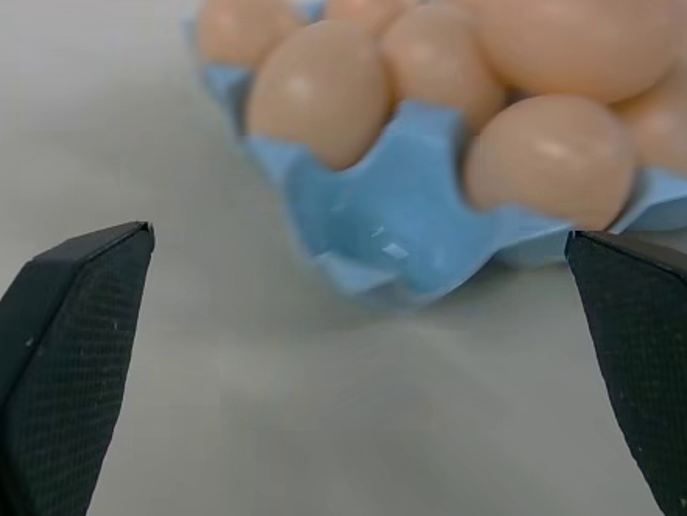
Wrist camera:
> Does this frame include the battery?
No.
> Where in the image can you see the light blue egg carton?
[384, 214]
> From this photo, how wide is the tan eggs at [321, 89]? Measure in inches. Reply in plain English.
1.6 inches or so.
